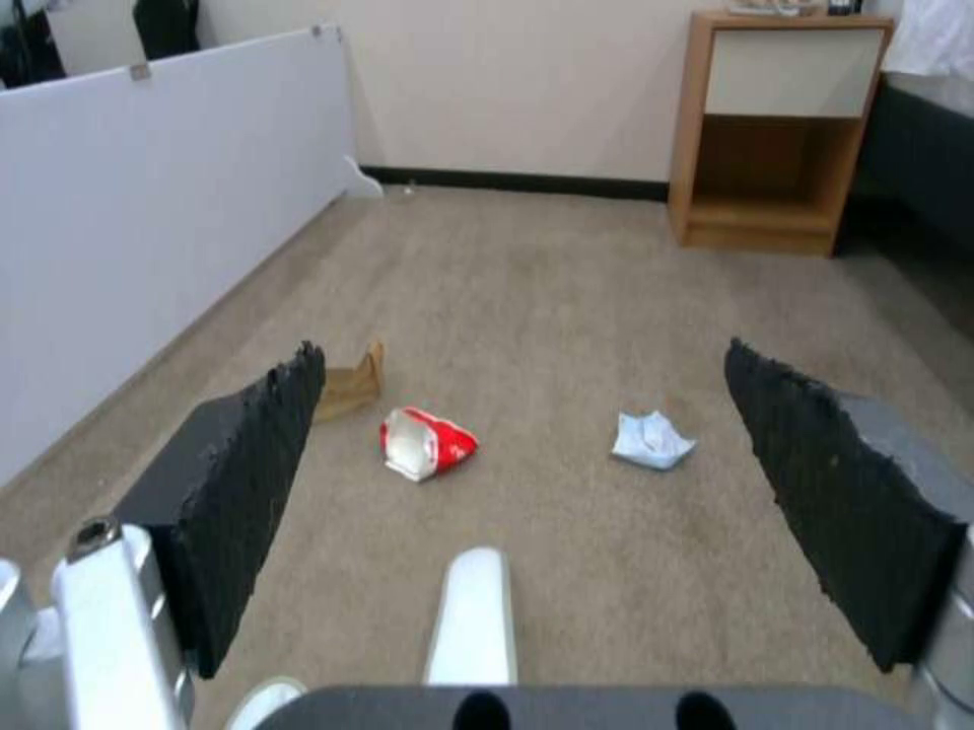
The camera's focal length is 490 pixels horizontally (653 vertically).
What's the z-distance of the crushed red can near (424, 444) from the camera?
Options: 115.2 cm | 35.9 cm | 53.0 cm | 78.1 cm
78.1 cm
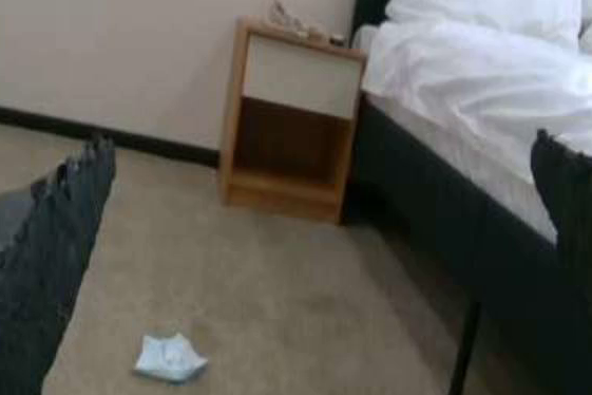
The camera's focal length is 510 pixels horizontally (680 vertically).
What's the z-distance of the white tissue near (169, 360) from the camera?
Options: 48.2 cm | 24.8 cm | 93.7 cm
93.7 cm
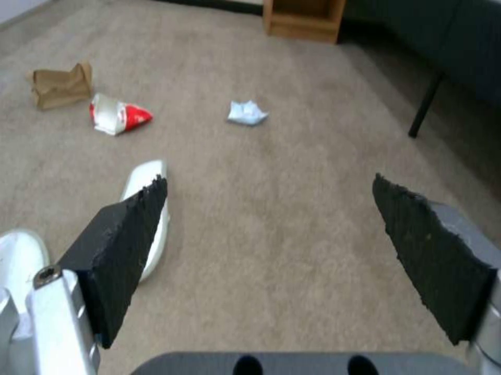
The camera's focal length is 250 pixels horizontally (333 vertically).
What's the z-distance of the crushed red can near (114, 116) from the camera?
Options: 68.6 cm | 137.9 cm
68.6 cm
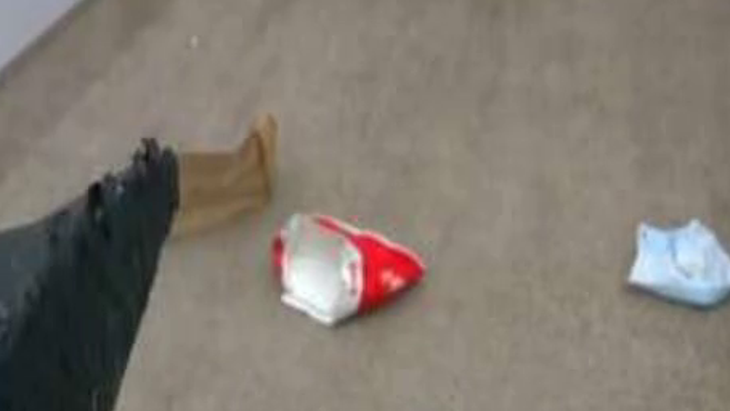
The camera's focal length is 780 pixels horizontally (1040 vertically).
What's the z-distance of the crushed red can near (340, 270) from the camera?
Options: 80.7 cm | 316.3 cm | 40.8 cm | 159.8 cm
80.7 cm
